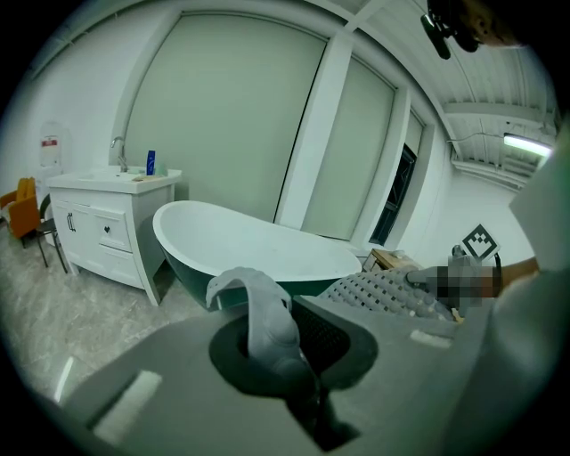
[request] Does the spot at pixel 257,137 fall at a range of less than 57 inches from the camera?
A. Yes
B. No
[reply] A
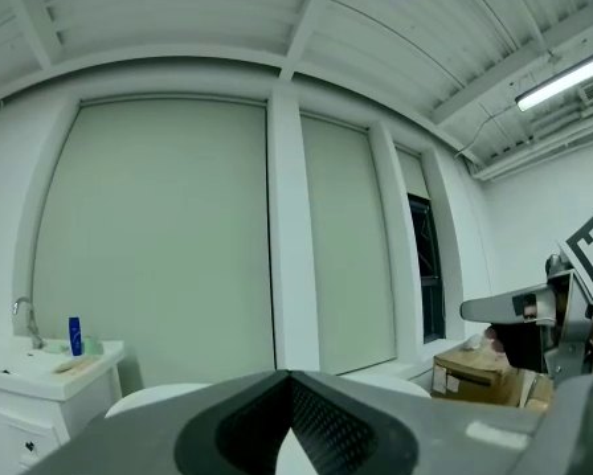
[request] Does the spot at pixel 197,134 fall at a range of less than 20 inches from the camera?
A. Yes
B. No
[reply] B
